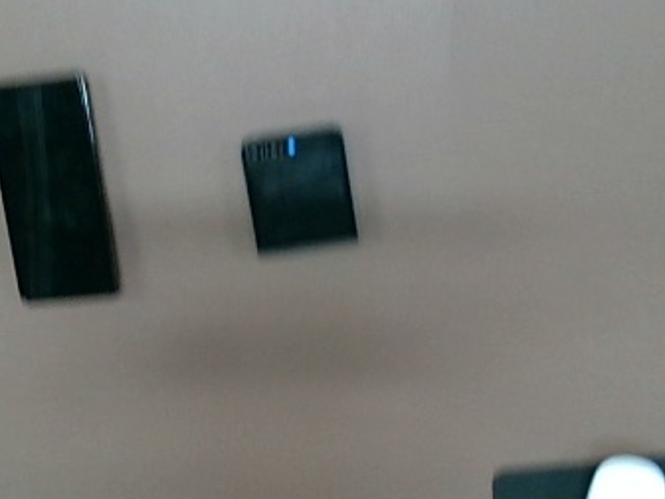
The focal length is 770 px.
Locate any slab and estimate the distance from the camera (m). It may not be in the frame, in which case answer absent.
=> x=54, y=187, 0.531m
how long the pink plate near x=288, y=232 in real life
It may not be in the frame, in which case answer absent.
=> absent
